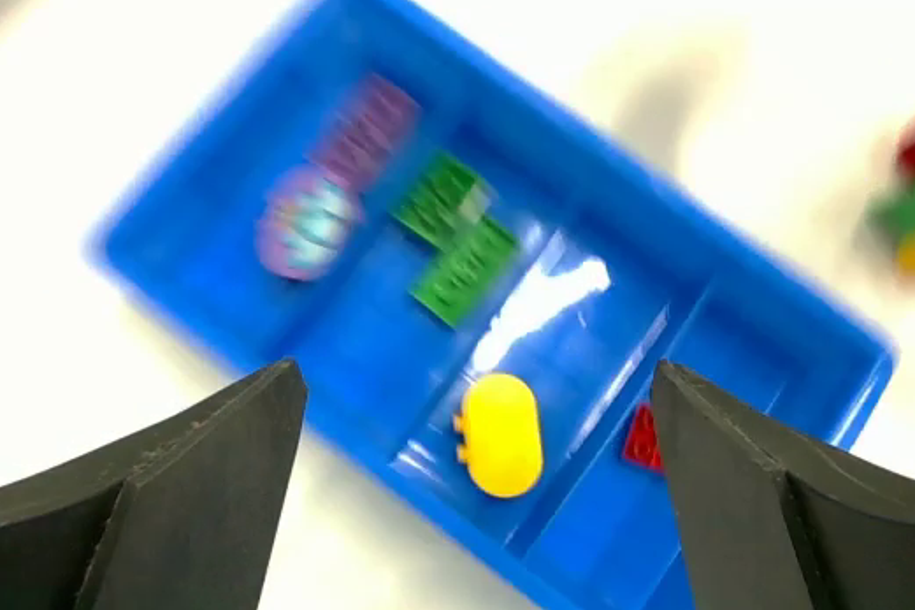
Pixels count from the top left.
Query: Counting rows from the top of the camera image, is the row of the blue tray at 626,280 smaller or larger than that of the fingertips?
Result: smaller
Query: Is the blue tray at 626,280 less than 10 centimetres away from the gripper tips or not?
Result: no
